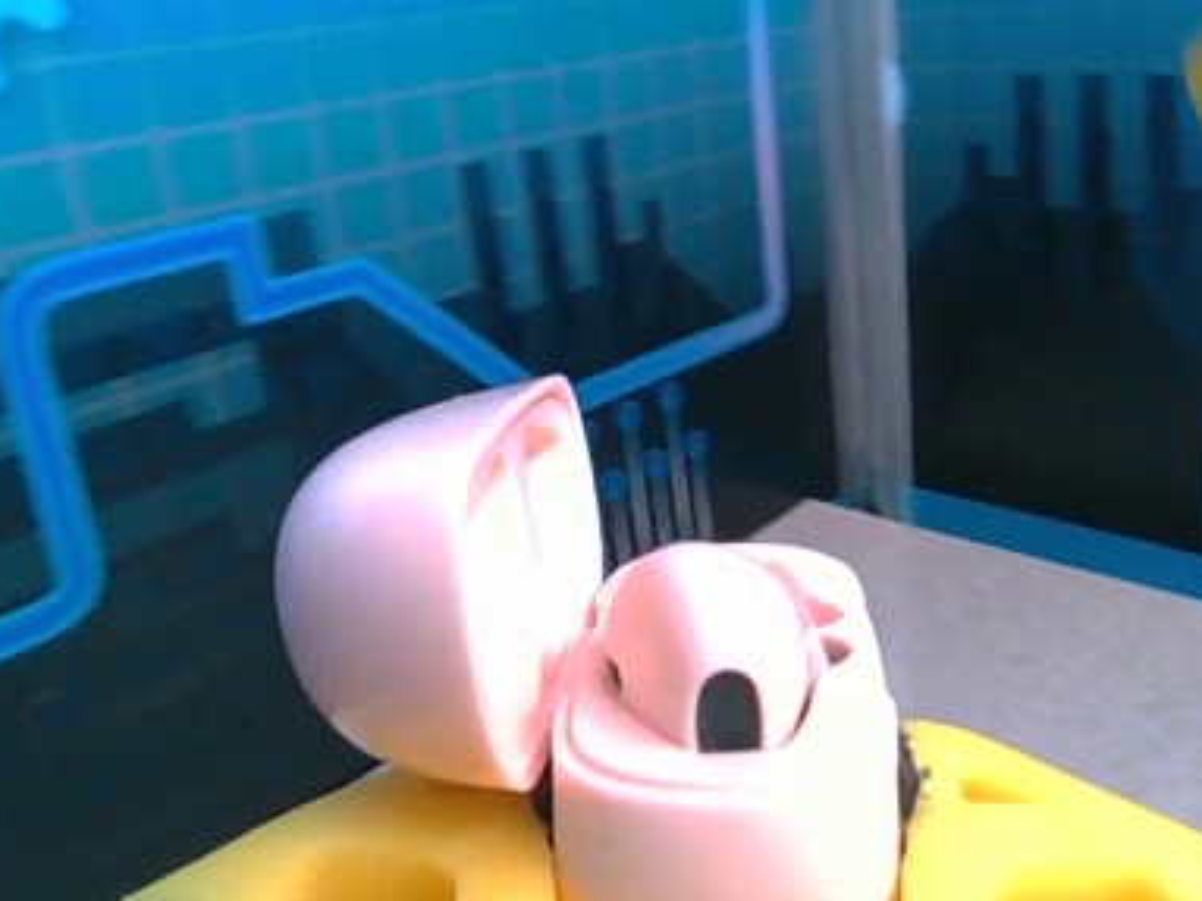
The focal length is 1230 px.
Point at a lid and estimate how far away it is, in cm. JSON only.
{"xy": [437, 572], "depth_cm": 6.7}
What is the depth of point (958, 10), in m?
0.793
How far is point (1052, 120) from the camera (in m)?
0.773
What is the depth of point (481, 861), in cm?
7.2
